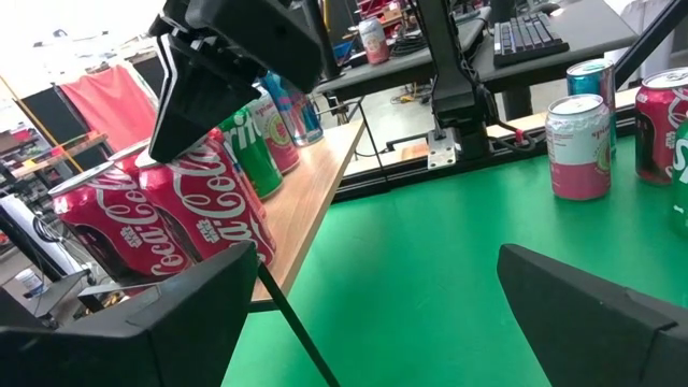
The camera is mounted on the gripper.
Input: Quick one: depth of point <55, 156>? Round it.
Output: 325 cm.
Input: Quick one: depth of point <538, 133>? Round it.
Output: 59 cm.
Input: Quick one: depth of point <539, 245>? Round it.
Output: 41 cm.
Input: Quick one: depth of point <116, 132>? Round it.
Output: 437 cm.
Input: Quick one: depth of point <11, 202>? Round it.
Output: 259 cm.
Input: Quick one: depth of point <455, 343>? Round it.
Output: 34 cm.
